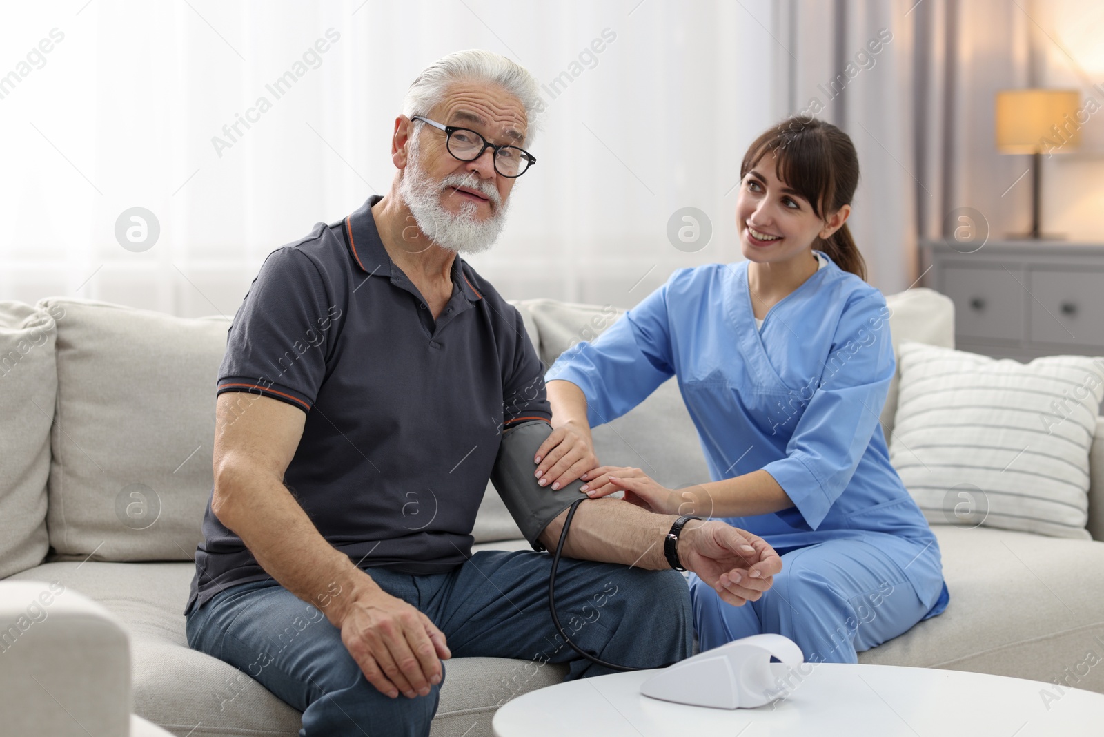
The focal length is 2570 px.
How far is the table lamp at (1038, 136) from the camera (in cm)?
548.2
